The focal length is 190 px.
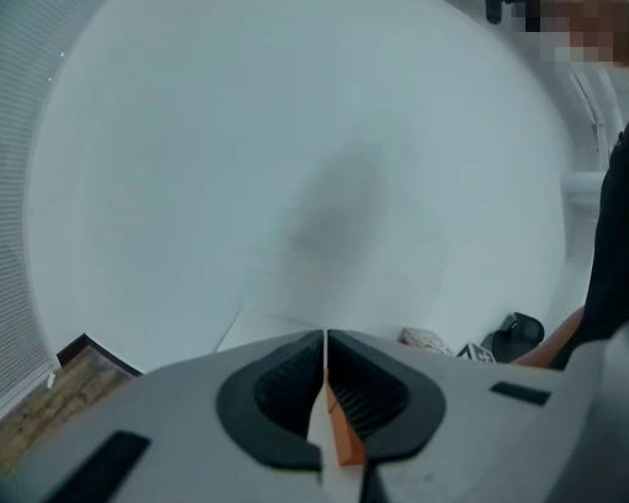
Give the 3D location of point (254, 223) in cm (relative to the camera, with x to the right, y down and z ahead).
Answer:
(-19.1, -8.7, 57.5)

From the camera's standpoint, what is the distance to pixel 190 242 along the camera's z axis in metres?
0.573

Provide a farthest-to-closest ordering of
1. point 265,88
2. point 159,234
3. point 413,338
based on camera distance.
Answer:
point 413,338 → point 159,234 → point 265,88

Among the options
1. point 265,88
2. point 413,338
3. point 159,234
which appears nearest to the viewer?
point 265,88

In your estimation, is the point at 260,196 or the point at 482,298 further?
the point at 482,298

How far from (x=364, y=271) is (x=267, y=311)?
375mm

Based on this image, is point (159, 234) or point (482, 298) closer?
point (159, 234)

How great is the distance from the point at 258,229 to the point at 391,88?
0.675 metres

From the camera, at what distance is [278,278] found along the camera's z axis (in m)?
0.624

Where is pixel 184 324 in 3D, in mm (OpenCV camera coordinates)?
(-526, 301, 651)

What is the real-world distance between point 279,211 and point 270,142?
0.219 m

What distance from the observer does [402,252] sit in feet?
2.035

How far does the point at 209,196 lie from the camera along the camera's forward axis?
1.780 ft

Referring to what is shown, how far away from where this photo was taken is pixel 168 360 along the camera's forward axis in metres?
0.691

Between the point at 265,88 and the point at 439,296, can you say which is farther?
the point at 439,296

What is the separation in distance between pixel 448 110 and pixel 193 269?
1116mm

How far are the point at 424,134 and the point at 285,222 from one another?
577 mm

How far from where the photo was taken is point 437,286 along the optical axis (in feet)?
2.173

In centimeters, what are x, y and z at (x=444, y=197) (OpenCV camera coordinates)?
(47.7, -19.4, 57.7)

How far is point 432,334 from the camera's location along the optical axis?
682mm

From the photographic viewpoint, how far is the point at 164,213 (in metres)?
0.540

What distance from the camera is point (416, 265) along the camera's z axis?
25.02 inches

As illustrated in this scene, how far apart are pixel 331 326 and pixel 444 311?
0.505 m
